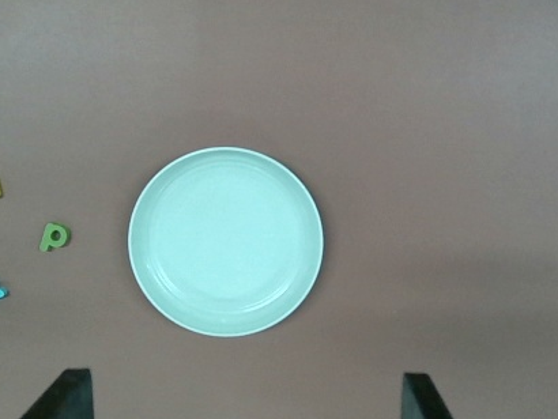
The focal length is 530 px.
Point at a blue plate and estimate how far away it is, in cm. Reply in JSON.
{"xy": [223, 227], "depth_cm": 55.6}
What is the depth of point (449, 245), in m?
0.568
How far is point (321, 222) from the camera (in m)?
0.562
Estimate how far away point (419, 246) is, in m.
0.567
